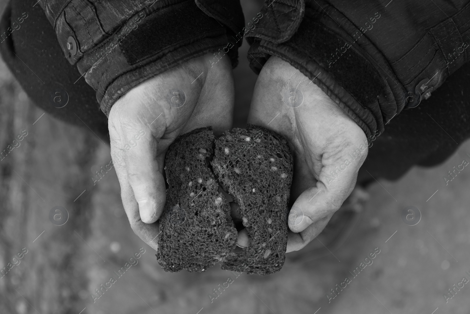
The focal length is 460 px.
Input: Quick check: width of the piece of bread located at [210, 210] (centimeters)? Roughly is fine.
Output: Approx. 10 centimeters.
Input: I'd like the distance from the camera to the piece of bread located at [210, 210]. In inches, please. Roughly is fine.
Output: Approx. 13 inches.
